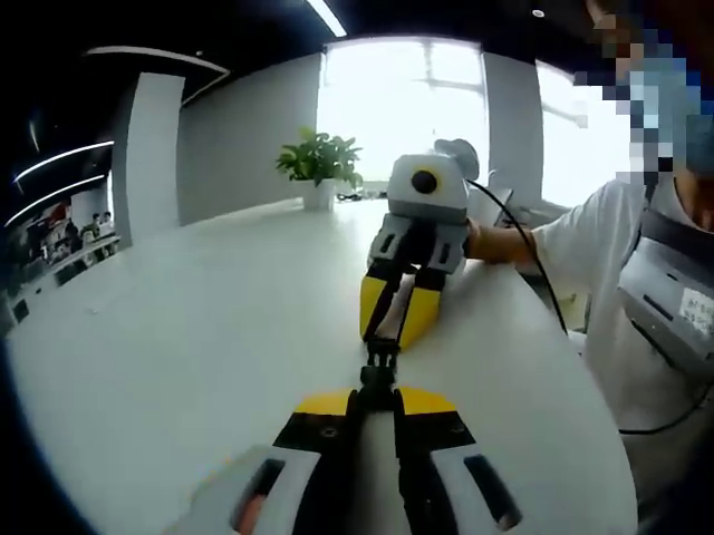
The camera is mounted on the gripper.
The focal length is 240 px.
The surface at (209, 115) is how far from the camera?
202.3 centimeters
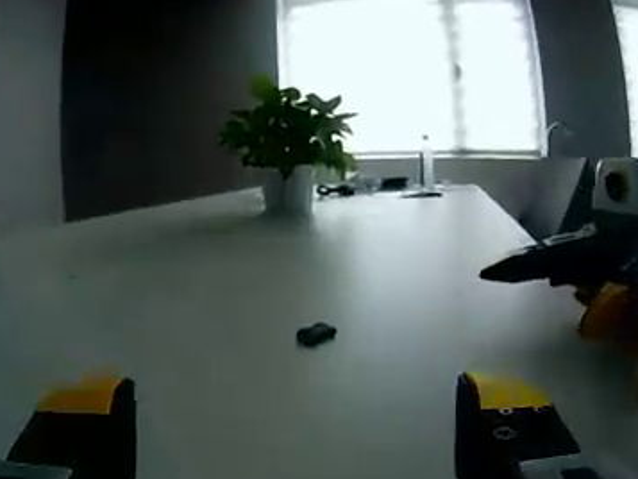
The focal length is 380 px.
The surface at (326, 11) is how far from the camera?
228.4 centimeters
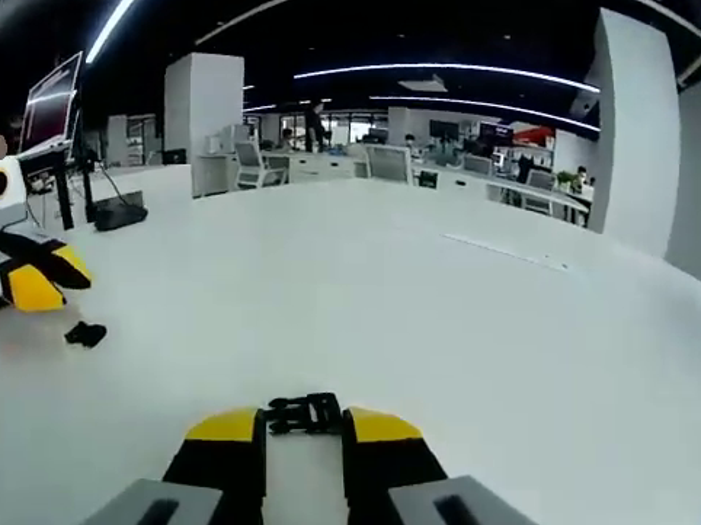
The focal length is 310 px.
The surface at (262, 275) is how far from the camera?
26.8 centimeters
